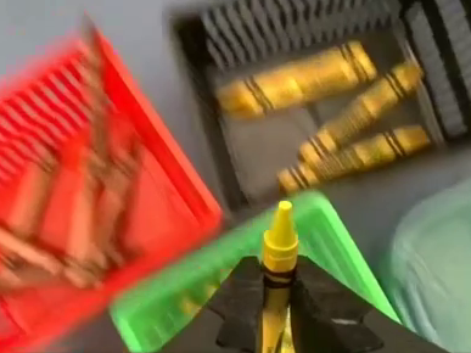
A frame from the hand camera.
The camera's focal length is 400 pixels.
The green tray at (152, 308) to the left of the fingertips? Return a boolean. True
The yellow crayon at (276, 276) is fixed in place; which horizontal direction should the green tray at (152, 308) be shifted to reach it? Right.
to bring the yellow crayon at (276, 276) to the green tray at (152, 308), closer to camera or farther from camera? Farther.
